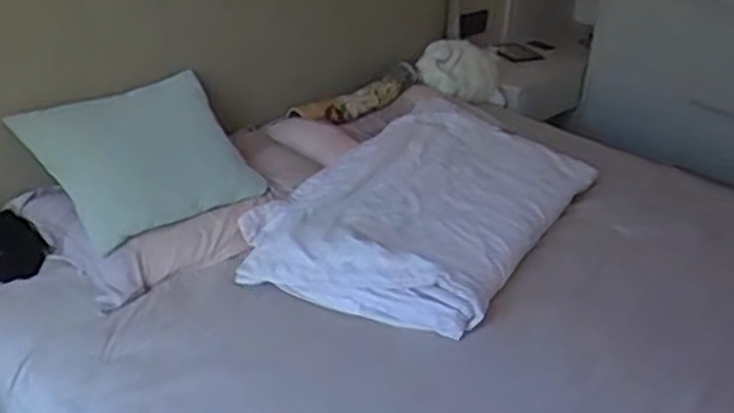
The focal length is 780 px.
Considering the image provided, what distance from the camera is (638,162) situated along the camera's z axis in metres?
2.089

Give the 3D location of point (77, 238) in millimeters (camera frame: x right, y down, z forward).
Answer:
(-600, 66, 1606)

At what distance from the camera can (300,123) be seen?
211.6 cm

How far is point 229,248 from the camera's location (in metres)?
1.691

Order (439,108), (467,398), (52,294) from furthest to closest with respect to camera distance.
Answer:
(439,108) > (52,294) > (467,398)

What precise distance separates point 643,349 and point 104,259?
1.052 meters

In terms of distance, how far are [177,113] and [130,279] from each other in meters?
0.405

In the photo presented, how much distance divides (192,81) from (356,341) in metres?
0.774

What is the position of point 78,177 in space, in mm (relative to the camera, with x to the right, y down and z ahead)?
(-590, -59, 1584)

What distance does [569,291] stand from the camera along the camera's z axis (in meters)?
1.609

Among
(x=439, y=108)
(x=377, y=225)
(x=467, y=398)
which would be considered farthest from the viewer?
(x=439, y=108)

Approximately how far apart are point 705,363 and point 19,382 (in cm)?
119.2

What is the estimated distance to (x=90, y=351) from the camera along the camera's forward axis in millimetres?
1399

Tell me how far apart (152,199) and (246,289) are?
0.296 metres

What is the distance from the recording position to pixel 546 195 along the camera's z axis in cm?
186.0

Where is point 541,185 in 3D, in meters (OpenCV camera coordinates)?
(0.420, -0.051, 1.865)

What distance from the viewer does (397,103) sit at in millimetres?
2183

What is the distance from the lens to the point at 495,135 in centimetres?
205.4

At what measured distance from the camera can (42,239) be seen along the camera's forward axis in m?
1.686

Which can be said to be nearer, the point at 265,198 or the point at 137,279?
the point at 137,279

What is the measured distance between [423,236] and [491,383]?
39.8cm

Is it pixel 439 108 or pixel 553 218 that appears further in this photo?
pixel 439 108

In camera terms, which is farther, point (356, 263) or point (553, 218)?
point (553, 218)
